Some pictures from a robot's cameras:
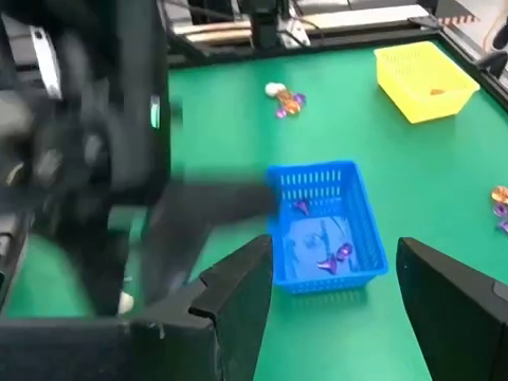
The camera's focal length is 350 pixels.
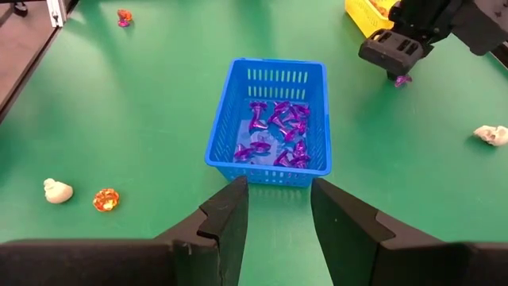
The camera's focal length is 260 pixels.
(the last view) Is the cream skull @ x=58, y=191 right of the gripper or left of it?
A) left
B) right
A

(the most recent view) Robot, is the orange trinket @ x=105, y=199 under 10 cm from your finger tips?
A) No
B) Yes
A

